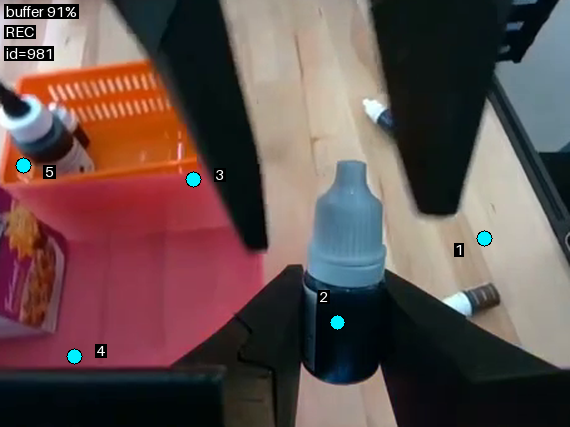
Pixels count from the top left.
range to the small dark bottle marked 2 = 0.084 m
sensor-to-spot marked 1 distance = 0.327 m
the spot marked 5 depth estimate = 0.304 m
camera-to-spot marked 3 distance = 0.284 m
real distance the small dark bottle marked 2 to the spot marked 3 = 0.218 m
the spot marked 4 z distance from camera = 0.289 m
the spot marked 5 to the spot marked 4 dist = 0.143 m
